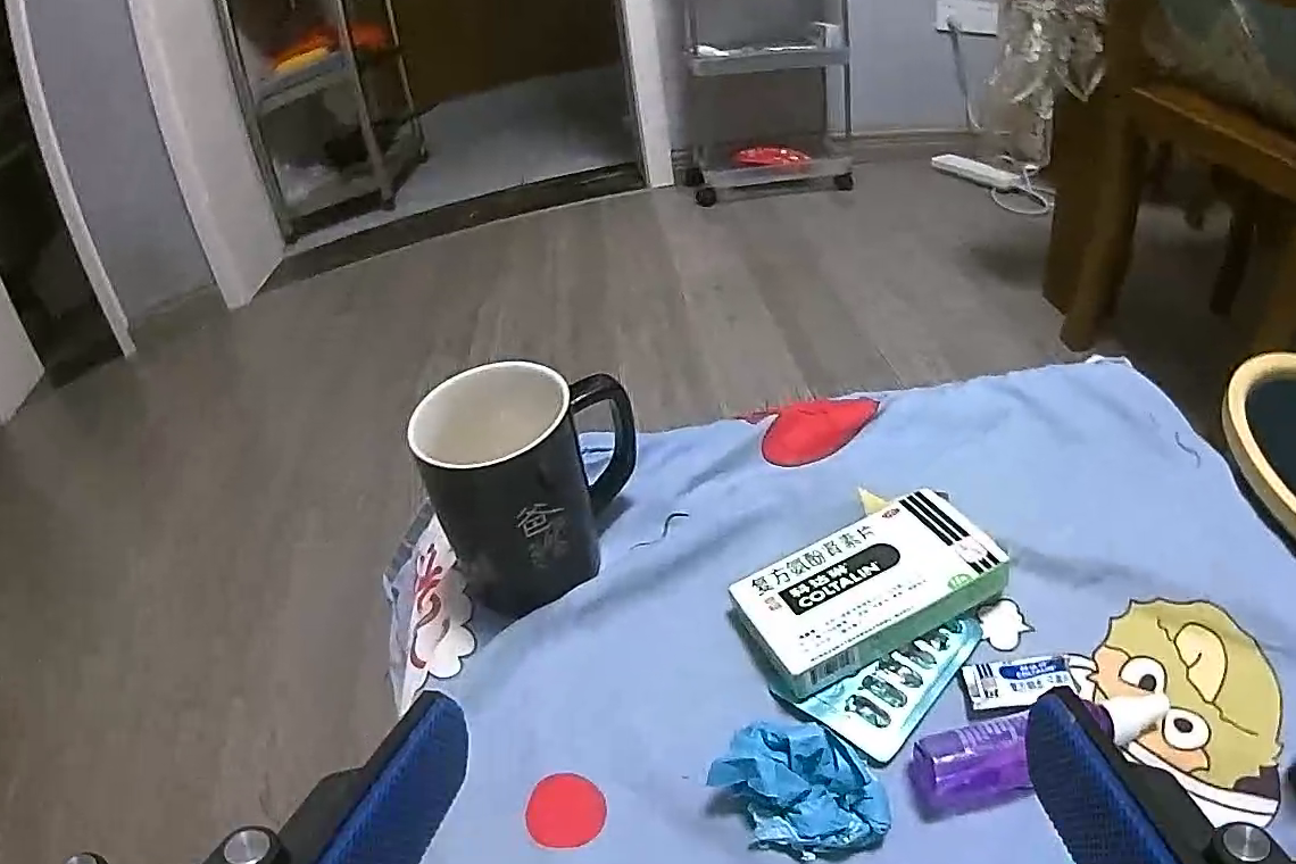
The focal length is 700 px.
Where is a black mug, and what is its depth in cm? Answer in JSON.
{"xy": [517, 493], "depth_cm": 30.2}
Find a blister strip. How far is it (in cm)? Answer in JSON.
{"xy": [898, 692], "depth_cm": 31.1}
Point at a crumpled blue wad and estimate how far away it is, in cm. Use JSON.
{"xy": [802, 789], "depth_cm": 26.1}
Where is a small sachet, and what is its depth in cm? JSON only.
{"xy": [1023, 675], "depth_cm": 30.9}
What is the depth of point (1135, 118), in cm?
66.9
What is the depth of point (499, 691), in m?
0.32
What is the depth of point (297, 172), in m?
1.65
